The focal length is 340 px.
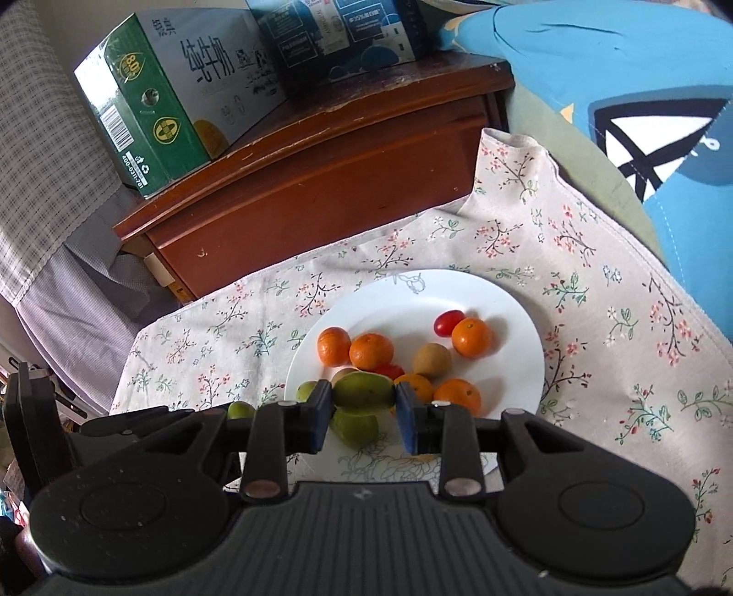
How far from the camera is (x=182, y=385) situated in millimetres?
353

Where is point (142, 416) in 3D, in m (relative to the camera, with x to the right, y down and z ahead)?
(-0.177, 0.087, 0.223)

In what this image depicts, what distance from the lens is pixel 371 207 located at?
37.6 cm

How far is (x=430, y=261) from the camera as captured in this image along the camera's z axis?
34.3 cm

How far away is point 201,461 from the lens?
62mm

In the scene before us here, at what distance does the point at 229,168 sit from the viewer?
309mm

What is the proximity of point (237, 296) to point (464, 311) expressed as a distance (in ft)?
0.928

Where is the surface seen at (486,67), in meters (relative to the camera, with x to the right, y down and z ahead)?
(0.117, -0.228, 0.248)

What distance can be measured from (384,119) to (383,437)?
10.91 inches

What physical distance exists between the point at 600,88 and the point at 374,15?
0.379m

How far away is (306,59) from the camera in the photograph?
0.443m

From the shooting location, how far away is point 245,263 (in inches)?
16.35

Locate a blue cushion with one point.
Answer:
[642,92]

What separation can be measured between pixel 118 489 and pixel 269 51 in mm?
628

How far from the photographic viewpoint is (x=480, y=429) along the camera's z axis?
0.086 m

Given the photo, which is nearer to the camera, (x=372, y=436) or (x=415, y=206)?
(x=372, y=436)

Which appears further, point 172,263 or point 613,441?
point 172,263

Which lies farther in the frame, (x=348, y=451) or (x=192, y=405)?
(x=192, y=405)
